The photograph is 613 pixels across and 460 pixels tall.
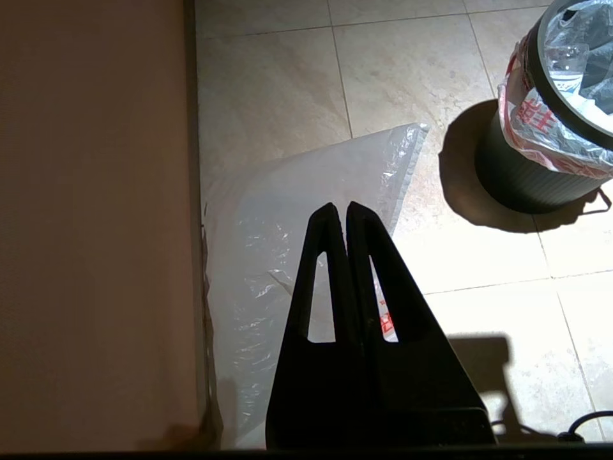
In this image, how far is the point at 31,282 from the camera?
0.774ft

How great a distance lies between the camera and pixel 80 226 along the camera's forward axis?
11.82 inches

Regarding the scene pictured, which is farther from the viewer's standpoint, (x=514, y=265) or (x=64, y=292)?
(x=514, y=265)

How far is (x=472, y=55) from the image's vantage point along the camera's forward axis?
937mm

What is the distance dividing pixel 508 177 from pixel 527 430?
0.40 meters

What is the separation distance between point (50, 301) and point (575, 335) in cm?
76.0

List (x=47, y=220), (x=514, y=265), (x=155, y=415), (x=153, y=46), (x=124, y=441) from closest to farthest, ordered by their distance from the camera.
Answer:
(x=47, y=220) < (x=124, y=441) < (x=155, y=415) < (x=153, y=46) < (x=514, y=265)

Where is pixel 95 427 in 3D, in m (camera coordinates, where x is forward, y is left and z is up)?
(0.287, 0.147, -0.138)

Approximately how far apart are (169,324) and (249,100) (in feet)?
1.79

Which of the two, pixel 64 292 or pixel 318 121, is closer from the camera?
pixel 64 292

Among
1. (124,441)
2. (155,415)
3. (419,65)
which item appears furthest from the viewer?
(419,65)

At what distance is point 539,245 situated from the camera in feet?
2.46

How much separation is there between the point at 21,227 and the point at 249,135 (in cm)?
63.6

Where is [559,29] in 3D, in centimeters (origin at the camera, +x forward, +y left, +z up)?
(59.2, -35.5, 28.1)

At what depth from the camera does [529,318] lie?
0.70 m

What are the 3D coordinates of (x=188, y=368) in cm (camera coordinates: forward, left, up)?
(53.0, 15.2, -17.8)

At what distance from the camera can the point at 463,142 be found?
33.27 inches

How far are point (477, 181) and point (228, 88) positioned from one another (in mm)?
539

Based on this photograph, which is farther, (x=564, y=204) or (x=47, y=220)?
(x=564, y=204)

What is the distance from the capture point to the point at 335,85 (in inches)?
35.35

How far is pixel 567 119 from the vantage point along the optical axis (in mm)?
503

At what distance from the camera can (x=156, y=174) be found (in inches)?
20.23

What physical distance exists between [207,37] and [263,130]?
28.2cm
